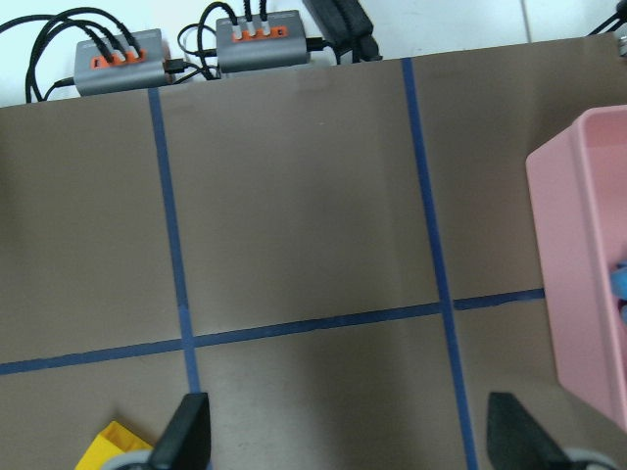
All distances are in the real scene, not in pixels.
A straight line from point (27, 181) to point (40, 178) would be 1.2 cm long.
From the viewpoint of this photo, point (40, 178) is 41.7 cm away.
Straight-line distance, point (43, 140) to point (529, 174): 45.1 cm.
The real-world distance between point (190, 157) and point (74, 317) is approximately 18.0 cm.
